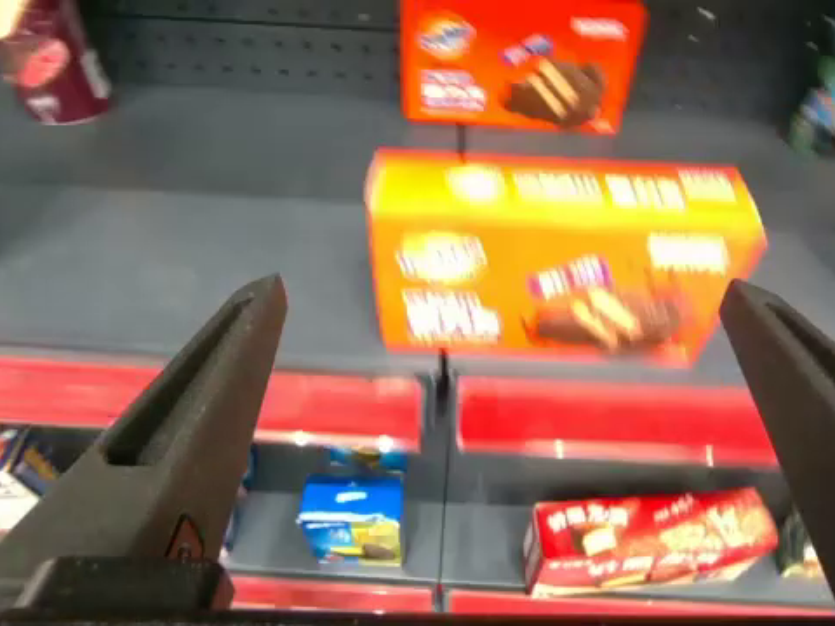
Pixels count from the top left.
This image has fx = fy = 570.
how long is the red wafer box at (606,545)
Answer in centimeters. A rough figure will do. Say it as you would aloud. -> twenty-six centimetres
